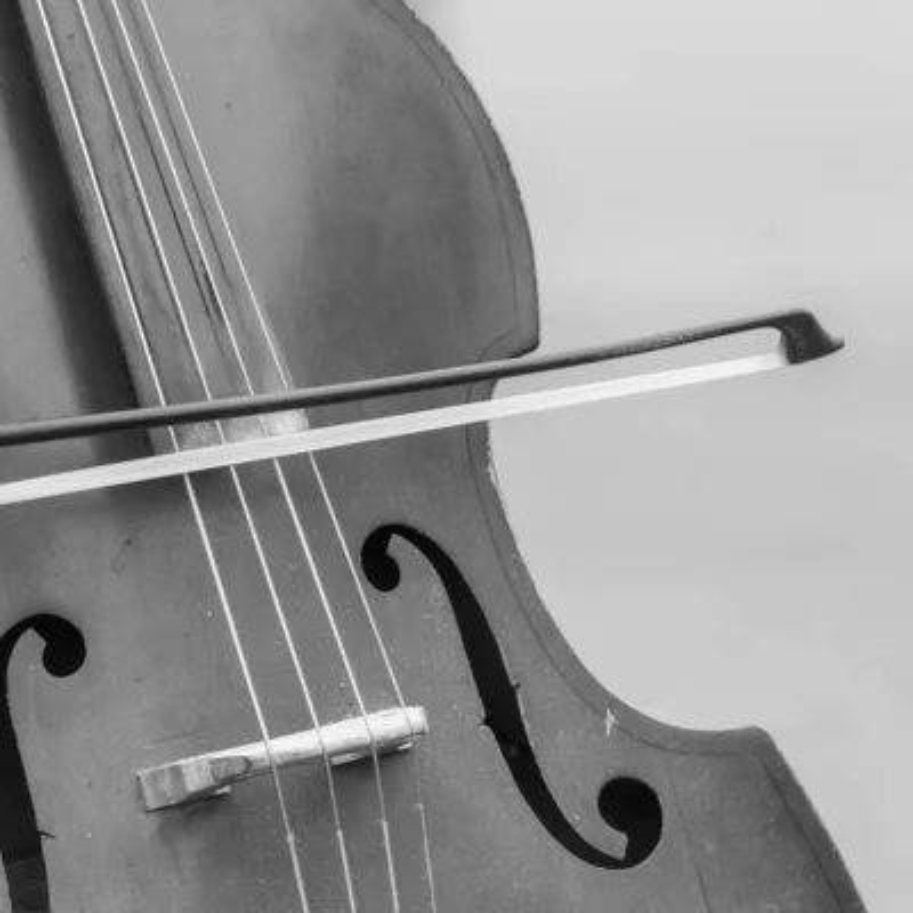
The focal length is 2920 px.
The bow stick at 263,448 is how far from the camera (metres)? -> 1.62 m
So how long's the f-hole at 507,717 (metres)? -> 0.24 m
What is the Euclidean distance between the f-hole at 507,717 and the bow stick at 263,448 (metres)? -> 0.21 m
